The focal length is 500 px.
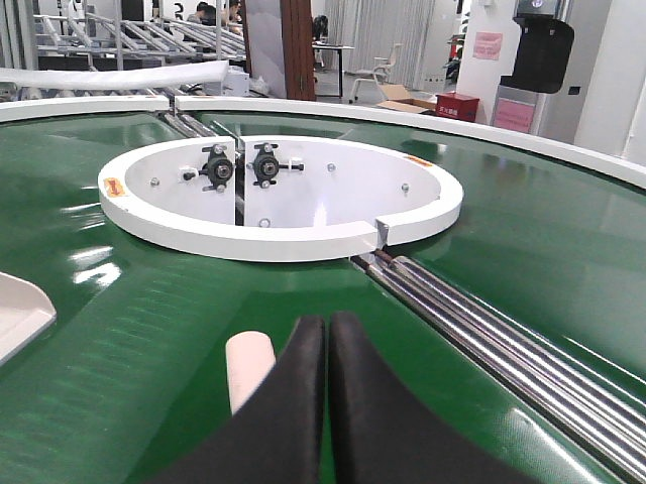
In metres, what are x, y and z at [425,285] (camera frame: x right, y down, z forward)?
(0.129, 0.078, 0.639)

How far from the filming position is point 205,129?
4.423ft

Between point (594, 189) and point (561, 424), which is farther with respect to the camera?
point (594, 189)

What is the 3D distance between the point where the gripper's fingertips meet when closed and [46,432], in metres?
0.360

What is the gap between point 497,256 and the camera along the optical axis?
0.745m

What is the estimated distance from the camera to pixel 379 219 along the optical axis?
73.2 centimetres

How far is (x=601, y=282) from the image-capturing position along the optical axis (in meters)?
0.690

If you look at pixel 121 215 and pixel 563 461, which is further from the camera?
pixel 121 215

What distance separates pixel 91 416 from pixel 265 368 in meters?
0.146

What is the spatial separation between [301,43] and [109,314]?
68.13 inches

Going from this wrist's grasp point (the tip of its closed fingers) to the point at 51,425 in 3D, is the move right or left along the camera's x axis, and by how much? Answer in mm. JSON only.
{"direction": "left", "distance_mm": 211}

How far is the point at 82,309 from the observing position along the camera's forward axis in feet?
1.744

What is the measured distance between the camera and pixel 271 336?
514 millimetres

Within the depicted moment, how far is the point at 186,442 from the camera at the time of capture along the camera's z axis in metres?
0.383

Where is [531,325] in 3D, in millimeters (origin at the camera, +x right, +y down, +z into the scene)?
(237, 115, 577)

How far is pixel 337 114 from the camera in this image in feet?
5.571

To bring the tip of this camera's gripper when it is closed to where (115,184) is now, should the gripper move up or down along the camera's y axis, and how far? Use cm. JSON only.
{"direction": "up", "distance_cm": 9.5}

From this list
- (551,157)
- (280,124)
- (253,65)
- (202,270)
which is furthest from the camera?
(253,65)

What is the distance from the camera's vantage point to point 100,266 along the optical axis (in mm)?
617

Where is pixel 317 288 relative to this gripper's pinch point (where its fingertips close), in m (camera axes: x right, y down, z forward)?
(-0.009, 0.048, 0.490)

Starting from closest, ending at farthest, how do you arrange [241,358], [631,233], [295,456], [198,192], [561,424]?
[295,456] → [241,358] → [561,424] → [631,233] → [198,192]

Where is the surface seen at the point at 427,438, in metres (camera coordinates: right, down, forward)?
(0.014, 0.029, 0.068)

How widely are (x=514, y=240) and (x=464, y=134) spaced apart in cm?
80.4

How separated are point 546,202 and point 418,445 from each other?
3.410 ft

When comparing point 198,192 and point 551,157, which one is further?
point 551,157

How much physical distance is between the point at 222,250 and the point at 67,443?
30.8cm

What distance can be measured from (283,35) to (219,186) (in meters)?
1.133
